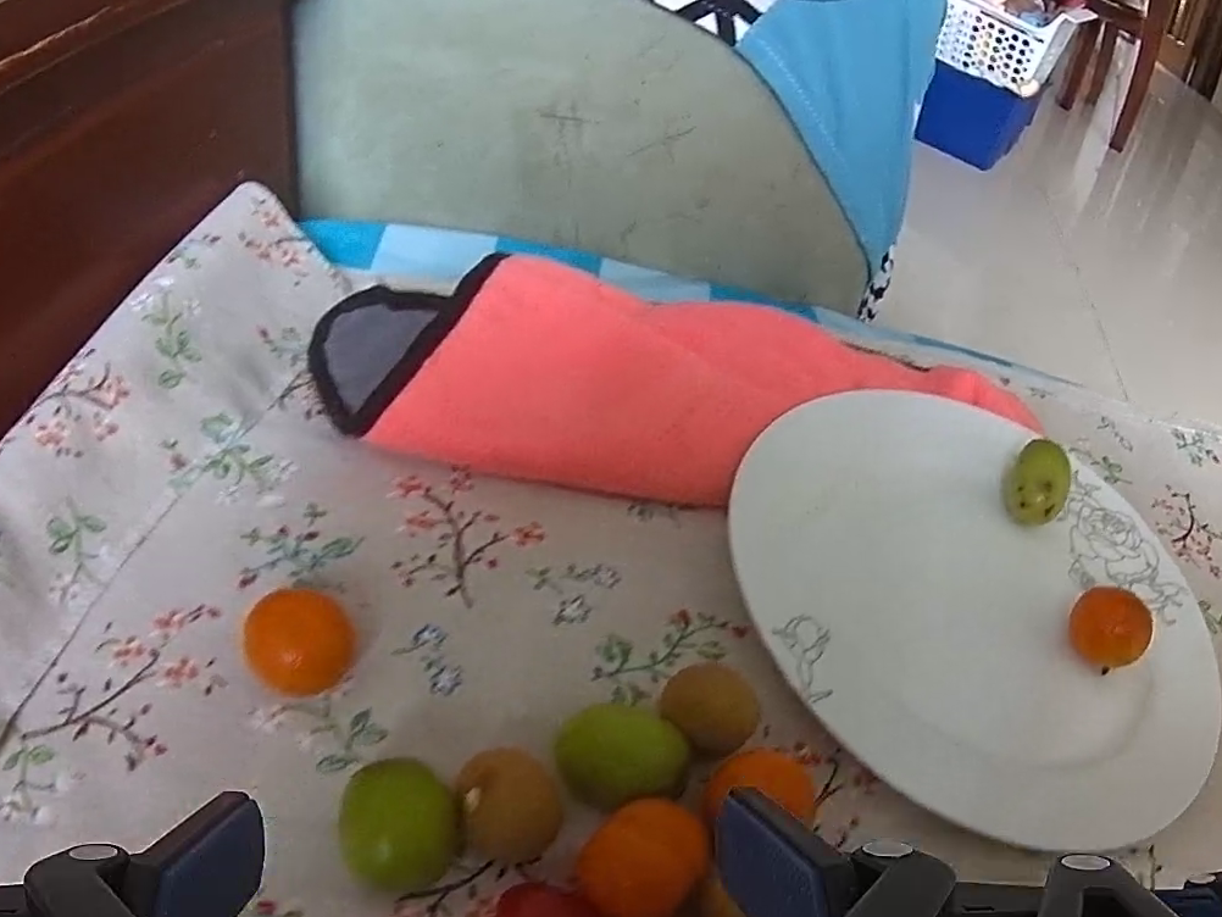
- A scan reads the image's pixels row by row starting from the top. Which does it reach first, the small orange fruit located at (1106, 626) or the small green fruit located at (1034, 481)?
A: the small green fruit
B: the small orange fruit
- A: the small green fruit
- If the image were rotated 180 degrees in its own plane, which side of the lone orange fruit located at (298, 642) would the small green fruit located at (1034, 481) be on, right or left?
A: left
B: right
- A: left
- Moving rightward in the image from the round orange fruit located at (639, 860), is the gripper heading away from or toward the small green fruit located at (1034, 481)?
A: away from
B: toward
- B: toward
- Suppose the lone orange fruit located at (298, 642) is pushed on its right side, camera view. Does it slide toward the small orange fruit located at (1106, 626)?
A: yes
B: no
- B: no
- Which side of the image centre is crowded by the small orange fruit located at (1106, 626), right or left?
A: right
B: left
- A: right
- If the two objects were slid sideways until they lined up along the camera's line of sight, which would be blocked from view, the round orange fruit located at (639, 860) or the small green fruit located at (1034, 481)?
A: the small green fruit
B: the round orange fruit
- A: the small green fruit
